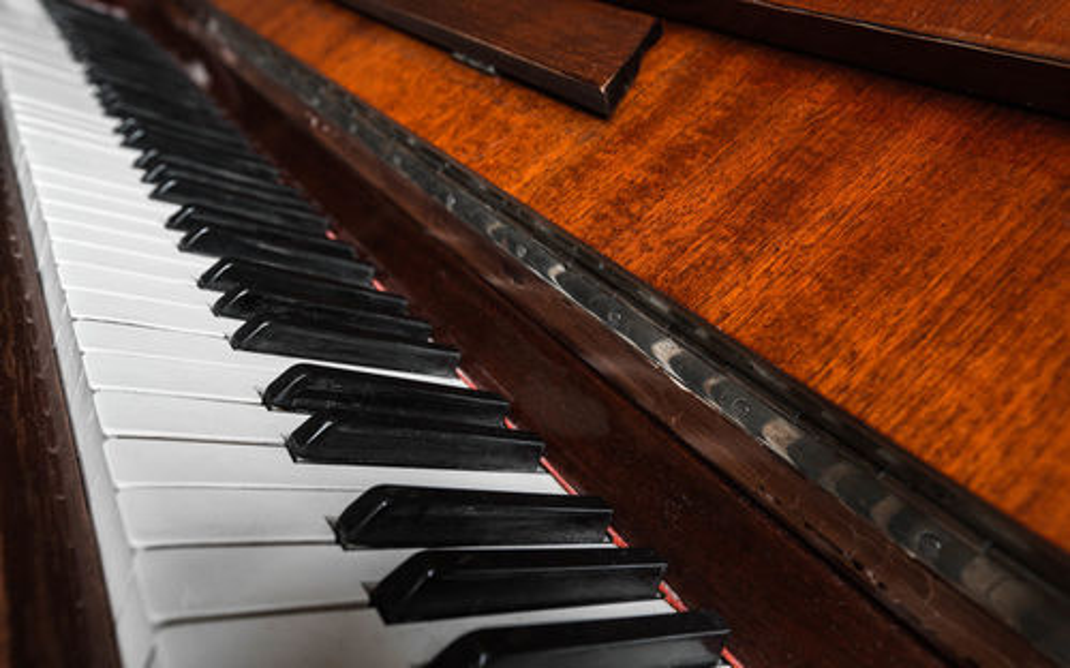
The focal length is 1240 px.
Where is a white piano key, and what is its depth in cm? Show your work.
Pixel: (264, 579)
Endpoints: (140, 587), (610, 549)
Span in the image = √((610 - 140)² + (587 - 549)²) = 472 px
True span ≈ 13.9 cm
Depth = focal length · true span / span in the image = 1240 · 13.9 / 472 = 36.5 cm
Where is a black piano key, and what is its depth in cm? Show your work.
Pixel: (514, 581)
Endpoints: (373, 591), (664, 570)
Span in the image = √((664 - 373)² + (591 - 570)²) = 292 px
True span ≈ 9.2 cm
Depth = focal length · true span / span in the image = 1240 · 9.2 / 292 = 39.1 cm
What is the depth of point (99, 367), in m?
0.439
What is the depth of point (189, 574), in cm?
35.7
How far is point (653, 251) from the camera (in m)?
0.439
